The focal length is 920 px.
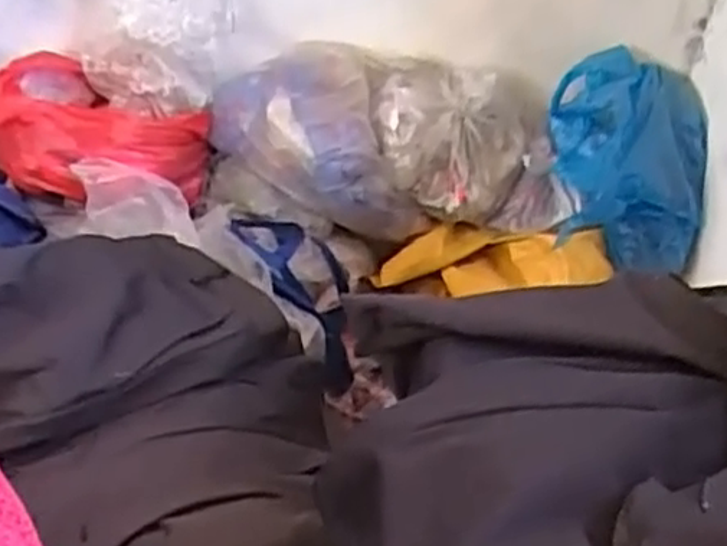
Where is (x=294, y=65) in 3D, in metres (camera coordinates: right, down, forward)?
(-0.104, -0.313, 1.379)

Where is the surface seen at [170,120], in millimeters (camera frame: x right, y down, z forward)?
(-288, -228, 1366)

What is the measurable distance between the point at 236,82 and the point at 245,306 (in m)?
0.518

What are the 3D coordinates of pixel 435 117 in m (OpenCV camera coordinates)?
(0.109, -0.235, 1.384)

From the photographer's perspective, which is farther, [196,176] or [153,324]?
[196,176]

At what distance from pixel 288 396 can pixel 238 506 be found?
22.9cm

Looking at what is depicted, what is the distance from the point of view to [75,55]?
1.444m

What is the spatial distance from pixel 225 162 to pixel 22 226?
317 mm

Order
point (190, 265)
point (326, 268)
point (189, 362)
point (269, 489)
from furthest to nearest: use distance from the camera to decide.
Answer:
point (326, 268)
point (190, 265)
point (189, 362)
point (269, 489)

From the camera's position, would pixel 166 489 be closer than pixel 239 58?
Yes

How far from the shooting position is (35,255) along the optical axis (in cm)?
97.1

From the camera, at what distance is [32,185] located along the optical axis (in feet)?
4.574

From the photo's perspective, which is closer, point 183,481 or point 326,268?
point 183,481

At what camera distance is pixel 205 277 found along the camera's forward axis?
3.513ft

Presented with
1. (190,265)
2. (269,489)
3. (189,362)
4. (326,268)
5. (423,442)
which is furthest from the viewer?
(326,268)

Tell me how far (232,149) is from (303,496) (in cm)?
74.2

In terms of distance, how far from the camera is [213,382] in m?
0.965

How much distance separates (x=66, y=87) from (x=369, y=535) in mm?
1143

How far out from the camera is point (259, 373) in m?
1.004

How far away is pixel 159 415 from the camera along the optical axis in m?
0.949

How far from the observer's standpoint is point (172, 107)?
141.1 centimetres

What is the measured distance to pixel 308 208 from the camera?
1397mm

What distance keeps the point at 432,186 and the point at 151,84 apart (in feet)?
1.500
